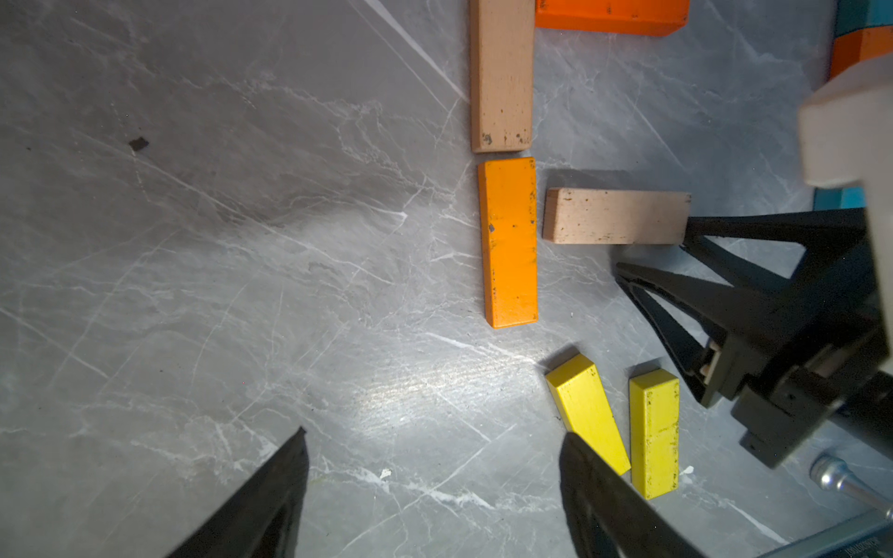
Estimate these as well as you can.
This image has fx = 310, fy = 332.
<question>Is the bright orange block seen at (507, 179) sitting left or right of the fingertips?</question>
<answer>Right.</answer>
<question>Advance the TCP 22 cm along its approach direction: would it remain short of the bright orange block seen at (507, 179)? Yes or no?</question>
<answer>No.</answer>
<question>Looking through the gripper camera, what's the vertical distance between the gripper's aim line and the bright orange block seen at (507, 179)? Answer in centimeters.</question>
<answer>Up by 5.6 cm.</answer>
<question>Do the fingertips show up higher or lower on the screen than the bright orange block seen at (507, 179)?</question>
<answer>Lower.</answer>
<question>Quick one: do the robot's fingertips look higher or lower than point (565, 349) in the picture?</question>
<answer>Lower.</answer>
